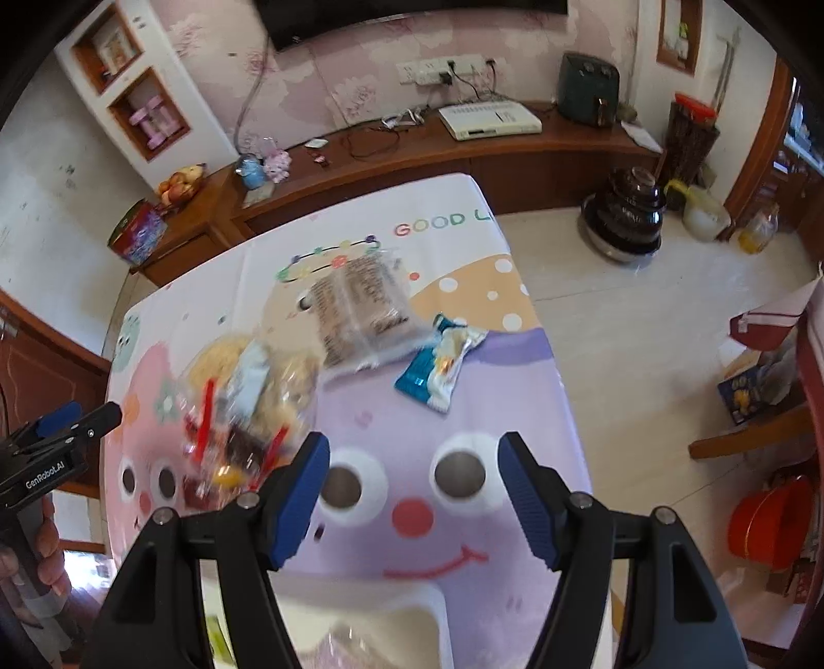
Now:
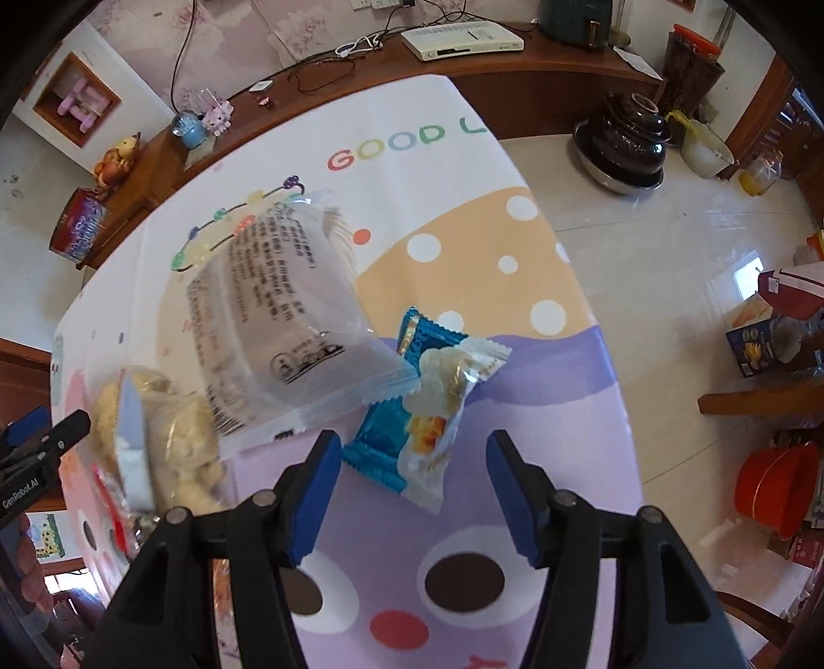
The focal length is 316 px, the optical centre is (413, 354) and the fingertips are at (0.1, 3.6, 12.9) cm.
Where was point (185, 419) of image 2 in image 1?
[297, 360]
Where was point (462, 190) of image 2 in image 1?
[471, 254]
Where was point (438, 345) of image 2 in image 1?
[452, 326]
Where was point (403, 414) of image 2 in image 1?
[432, 356]
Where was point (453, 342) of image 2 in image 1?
[460, 327]
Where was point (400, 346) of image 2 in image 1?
[434, 326]
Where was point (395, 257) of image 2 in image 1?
[432, 288]
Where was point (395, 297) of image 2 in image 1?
[431, 307]
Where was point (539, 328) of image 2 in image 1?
[507, 327]
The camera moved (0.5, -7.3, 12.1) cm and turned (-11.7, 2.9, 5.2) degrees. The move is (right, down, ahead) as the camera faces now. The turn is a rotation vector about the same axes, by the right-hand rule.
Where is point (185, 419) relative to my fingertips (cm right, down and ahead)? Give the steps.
Match in image 1: (297, 360)
Lens distortion: too large to triangulate
Estimated depth ≈ 13.6 cm
Right of the camera ≈ -12.4 cm
Down from the camera ≈ 3.6 cm
From the fingertips = (right, down, depth) - fingertips = (-12.4, 3.6, 13.6) - (0.1, 3.6, 12.9) = (-12.5, 0.0, 0.7) cm
Is that point where the fingertips would close? no
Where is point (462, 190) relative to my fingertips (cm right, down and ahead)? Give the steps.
Match in image 1: (471, 254)
Lens distortion: too large to triangulate
Estimated depth ≈ 16.1 cm
Right of the camera ≈ 2.8 cm
Down from the camera ≈ -9.4 cm
From the fingertips = (right, down, depth) - fingertips = (2.8, -9.4, 16.1) - (0.1, 3.6, 12.9) = (2.7, -13.0, 3.2) cm
Is that point where the fingertips would close? no
